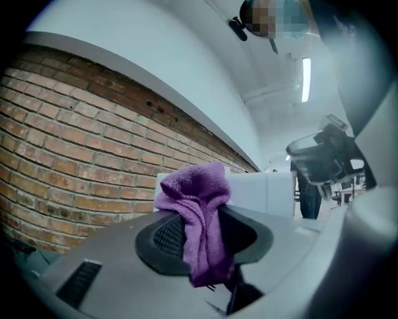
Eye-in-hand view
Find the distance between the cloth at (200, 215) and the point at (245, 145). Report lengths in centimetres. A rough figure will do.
139 cm
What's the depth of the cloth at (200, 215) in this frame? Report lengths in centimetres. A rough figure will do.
8 cm
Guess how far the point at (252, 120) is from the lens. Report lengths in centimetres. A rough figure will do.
240 cm
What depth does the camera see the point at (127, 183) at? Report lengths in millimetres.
334 mm
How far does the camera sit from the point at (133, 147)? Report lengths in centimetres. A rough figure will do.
37 cm
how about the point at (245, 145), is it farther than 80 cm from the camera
yes
